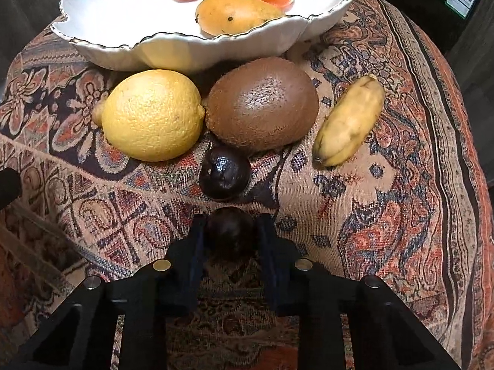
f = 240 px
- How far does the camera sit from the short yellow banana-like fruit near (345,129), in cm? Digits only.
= 12.4
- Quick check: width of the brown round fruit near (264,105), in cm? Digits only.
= 6.2
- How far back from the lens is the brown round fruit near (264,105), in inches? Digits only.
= 4.4
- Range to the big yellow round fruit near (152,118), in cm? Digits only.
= 10.9
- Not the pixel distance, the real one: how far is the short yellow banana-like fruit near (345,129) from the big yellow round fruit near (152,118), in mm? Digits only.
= 105
